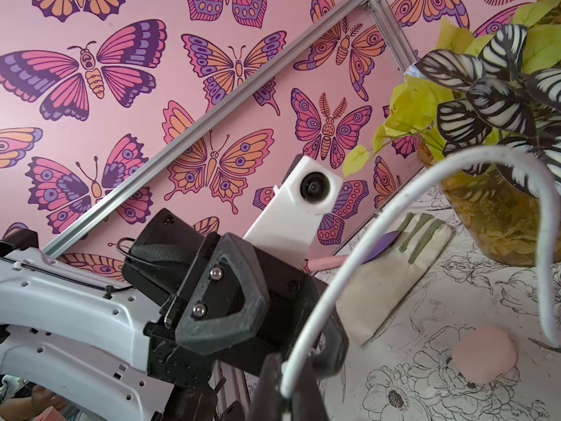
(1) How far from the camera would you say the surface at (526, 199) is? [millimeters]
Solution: 343
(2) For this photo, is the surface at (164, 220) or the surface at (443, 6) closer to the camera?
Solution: surface at (164, 220)
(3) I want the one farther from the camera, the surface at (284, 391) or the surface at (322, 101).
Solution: surface at (322, 101)
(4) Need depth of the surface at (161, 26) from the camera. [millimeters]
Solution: 624
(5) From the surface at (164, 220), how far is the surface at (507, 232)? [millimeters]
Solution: 396
